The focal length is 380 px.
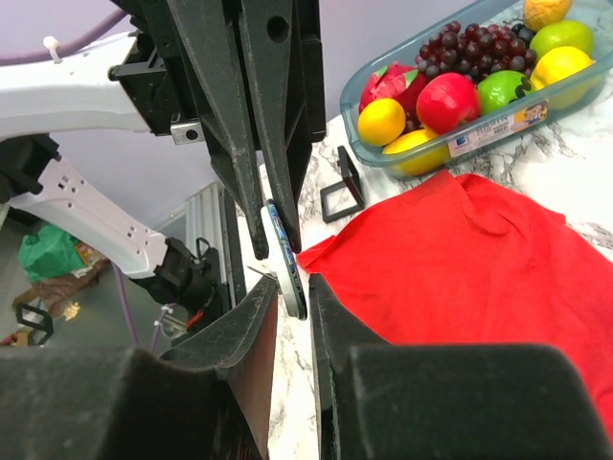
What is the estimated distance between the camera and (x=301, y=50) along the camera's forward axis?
0.524 feet

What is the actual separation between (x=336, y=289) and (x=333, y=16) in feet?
1.520

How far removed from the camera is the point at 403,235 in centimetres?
52.3

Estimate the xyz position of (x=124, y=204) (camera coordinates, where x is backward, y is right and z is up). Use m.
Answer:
(-0.847, -0.420, 0.062)

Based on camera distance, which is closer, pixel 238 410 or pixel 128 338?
pixel 238 410

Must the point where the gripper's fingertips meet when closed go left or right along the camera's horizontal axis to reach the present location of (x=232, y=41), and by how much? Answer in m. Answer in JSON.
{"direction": "left", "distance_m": 0.022}

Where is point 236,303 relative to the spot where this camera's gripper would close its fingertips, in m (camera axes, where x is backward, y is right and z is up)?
(-0.477, -0.116, -0.099)

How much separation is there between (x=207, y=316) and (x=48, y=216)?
0.295 metres

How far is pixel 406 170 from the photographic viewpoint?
543 mm

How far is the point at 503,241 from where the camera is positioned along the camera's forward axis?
0.428 metres

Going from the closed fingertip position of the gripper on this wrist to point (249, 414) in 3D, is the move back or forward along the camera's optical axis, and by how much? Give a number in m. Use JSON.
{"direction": "back", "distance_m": 0.074}

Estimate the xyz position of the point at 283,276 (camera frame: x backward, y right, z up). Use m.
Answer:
(-0.114, -0.008, -0.013)

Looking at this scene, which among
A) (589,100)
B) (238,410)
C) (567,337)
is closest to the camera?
(238,410)

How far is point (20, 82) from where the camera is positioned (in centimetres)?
27.8

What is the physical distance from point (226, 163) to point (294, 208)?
59 millimetres

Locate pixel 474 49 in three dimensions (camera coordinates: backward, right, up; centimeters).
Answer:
(-50.8, 22.6, 24.9)

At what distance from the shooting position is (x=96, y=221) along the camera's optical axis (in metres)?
0.452

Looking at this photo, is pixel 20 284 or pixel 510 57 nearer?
pixel 510 57

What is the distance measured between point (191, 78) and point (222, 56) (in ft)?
0.110

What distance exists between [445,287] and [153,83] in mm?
372

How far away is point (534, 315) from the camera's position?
1.225ft

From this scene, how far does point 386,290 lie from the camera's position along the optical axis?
1.608ft

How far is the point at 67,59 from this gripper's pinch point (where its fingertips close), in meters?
0.265

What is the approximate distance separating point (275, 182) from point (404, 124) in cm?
46.1

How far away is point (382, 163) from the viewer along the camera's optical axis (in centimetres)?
51.0

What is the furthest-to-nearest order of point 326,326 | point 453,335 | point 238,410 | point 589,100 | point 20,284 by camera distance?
point 20,284 > point 589,100 > point 453,335 > point 326,326 > point 238,410

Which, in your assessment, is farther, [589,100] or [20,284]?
[20,284]
